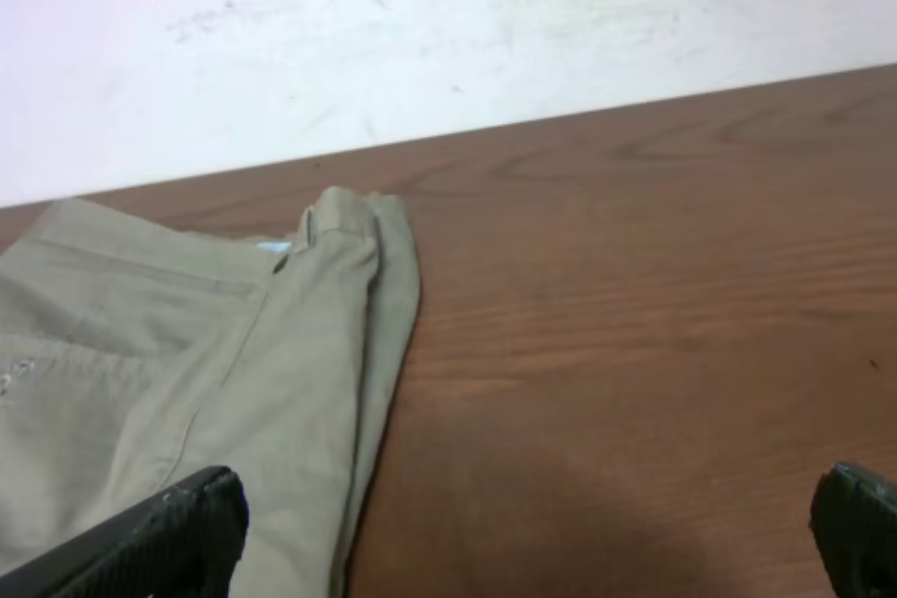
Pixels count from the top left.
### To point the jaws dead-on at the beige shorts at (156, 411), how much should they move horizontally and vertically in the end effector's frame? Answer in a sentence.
The sideways and vertical offset from the gripper's axis to the beige shorts at (156, 411) is 177 millimeters left and 106 millimeters down.

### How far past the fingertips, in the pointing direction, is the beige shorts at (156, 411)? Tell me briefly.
About 155 millimeters along the axis.

